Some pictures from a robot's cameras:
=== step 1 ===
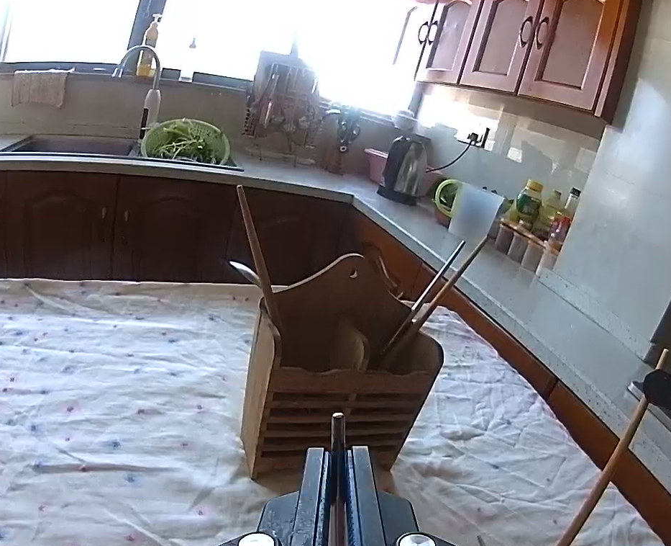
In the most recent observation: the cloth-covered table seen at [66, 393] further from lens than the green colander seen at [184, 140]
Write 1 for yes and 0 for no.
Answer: 0
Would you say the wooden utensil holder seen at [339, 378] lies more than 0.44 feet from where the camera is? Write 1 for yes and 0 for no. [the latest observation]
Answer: 1
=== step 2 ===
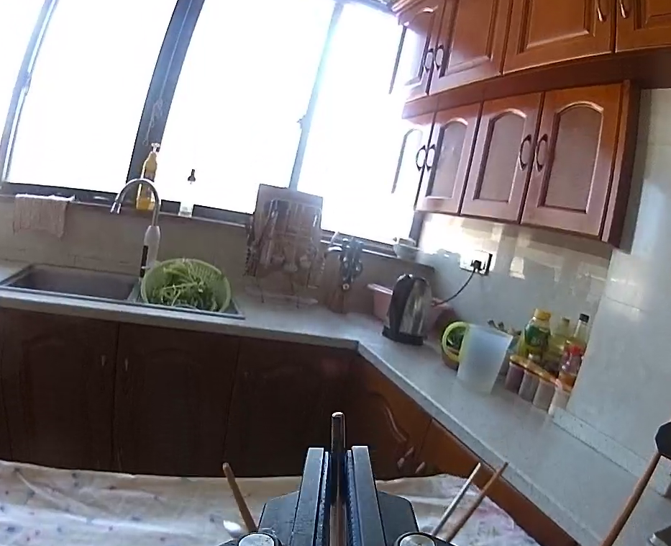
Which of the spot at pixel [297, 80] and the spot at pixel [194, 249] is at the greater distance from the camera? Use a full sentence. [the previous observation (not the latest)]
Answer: Given the spot at pixel [297, 80] and the spot at pixel [194, 249], the farther one from the lens is the spot at pixel [297, 80].
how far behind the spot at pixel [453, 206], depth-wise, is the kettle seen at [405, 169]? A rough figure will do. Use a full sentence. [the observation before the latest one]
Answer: The front-to-back separation from the spot at pixel [453, 206] back to the kettle seen at [405, 169] is 1 foot.
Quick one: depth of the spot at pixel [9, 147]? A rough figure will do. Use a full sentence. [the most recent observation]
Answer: The scene depth at the spot at pixel [9, 147] is 5 feet.
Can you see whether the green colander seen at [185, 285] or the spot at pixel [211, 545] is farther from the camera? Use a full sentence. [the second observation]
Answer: Of the green colander seen at [185, 285] and the spot at pixel [211, 545], the one with the larger depth is the green colander seen at [185, 285].
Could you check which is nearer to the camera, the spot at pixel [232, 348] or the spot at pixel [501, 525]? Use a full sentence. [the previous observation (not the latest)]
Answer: Between the spot at pixel [232, 348] and the spot at pixel [501, 525], the lens is nearest to the spot at pixel [501, 525].
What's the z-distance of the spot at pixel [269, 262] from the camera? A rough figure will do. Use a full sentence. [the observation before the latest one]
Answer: The spot at pixel [269, 262] sits 5 feet from the camera.
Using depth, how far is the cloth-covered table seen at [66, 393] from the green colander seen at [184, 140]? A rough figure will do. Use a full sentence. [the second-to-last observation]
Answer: Measured in 3D, the distance from the cloth-covered table seen at [66, 393] to the green colander seen at [184, 140] is 4 feet.
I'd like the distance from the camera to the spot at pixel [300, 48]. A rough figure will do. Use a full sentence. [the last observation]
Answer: The distance from the camera to the spot at pixel [300, 48] comes out to 6 feet.
